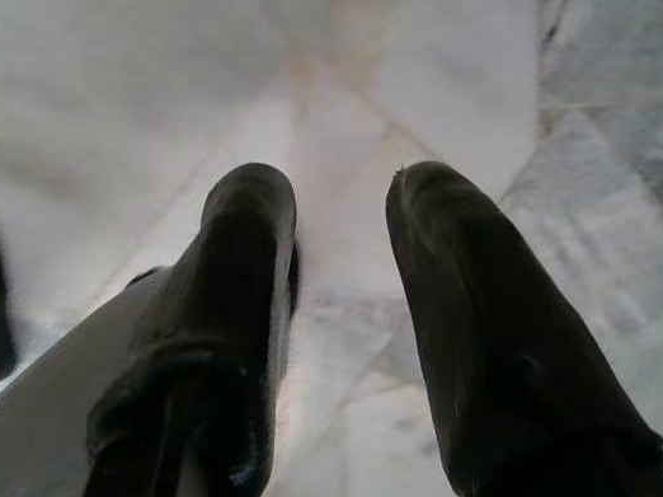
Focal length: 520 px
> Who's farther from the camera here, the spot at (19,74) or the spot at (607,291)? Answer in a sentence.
From the camera's viewpoint, the farther of the spot at (19,74) and the spot at (607,291) is the spot at (607,291).
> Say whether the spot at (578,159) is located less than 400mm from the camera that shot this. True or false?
False.
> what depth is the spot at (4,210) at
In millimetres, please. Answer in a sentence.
The camera is separated from the spot at (4,210) by 605mm.
